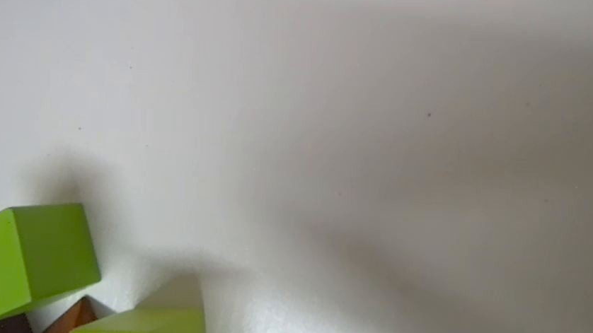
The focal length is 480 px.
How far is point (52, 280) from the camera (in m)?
0.157
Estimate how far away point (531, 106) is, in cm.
12.9
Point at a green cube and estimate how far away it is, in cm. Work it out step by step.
Location: (28, 256)
Endpoints: (9, 209), (38, 303)
Span in the image = √((38 - 9)² + (303 - 209)²) = 98 px
Actual span ≈ 3.0 cm
Distance = focal length × actual span / span in the image = 480 × 3.0 / 98 = 14.7 cm
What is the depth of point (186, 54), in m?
0.168
